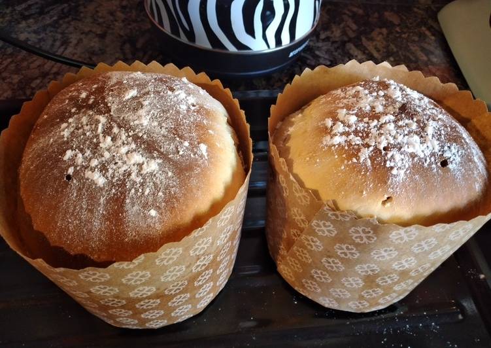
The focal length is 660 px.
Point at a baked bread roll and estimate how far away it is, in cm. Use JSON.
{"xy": [129, 164], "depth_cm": 38.1}
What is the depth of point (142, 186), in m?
0.376
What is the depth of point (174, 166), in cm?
38.4
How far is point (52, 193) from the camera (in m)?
0.380
